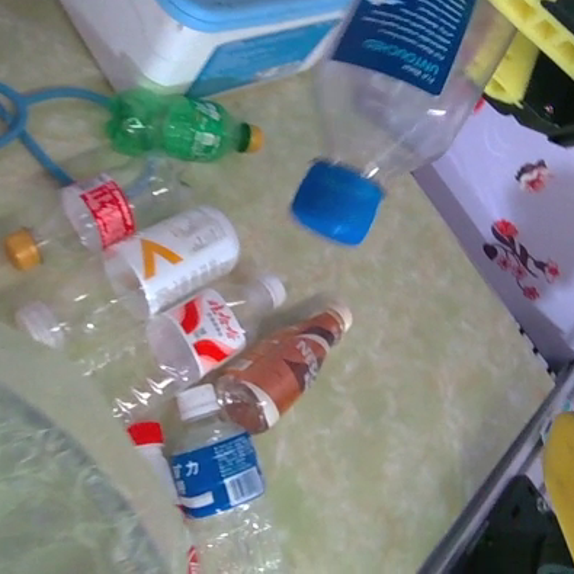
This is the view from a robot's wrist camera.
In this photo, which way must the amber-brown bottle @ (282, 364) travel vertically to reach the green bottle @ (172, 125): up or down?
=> Up
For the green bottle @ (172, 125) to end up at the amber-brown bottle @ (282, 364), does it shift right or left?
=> Right
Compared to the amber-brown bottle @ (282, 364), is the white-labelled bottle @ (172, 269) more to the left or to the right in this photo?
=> Left
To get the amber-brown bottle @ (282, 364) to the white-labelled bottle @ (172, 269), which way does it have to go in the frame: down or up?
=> Up
